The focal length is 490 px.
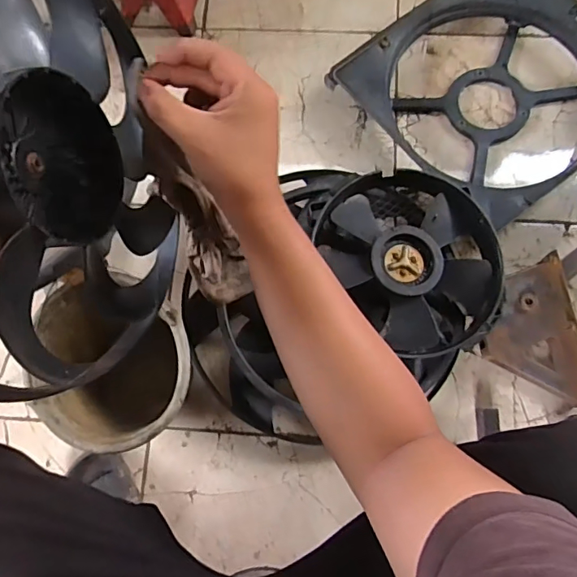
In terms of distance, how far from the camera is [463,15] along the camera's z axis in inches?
37.42

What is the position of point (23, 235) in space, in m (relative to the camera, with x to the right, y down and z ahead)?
(-0.195, -0.039, 0.368)

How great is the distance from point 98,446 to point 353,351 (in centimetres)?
42.6

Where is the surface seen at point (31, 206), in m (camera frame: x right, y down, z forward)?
(-0.215, -0.069, 0.419)

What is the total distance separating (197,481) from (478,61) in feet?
3.033

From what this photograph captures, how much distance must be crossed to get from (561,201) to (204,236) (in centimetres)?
68.2

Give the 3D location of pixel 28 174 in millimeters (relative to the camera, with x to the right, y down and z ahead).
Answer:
(-213, -93, 409)

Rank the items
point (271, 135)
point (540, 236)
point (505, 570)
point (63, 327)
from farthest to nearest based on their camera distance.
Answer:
point (540, 236), point (63, 327), point (271, 135), point (505, 570)

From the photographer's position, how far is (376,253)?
2.468 feet

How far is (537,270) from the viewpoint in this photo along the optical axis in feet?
2.559

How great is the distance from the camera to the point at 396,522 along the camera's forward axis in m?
0.372

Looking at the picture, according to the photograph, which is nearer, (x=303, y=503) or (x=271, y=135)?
(x=271, y=135)

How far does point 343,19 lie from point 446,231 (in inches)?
19.97

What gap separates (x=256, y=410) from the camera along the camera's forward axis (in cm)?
79.5

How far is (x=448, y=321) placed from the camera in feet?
2.570

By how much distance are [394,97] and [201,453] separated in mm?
748

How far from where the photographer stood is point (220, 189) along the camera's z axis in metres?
0.383

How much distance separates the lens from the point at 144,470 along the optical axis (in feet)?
2.670

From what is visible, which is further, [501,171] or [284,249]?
[501,171]

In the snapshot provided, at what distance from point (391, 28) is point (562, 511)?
2.887 ft

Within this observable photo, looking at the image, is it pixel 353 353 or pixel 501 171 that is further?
pixel 501 171

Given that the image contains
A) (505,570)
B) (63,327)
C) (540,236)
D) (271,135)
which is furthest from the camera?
(540,236)

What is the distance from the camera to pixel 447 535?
315 mm
